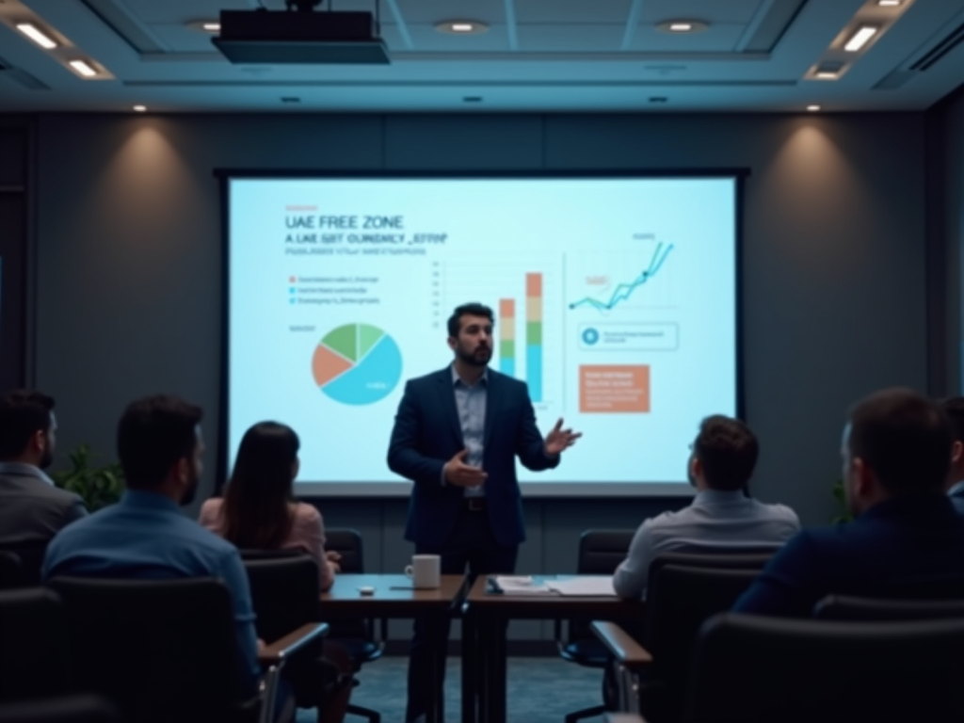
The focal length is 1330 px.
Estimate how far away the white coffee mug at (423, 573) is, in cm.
414.1
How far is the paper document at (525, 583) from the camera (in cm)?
404.7
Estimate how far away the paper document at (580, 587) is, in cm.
405.9
